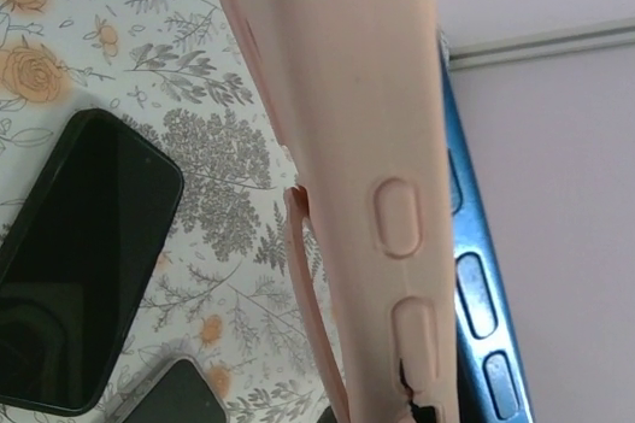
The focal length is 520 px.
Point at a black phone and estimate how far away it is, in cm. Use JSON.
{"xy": [39, 338], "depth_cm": 24.9}
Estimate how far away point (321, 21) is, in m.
0.042
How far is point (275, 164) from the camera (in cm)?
42.5
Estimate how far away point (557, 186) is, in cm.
76.8
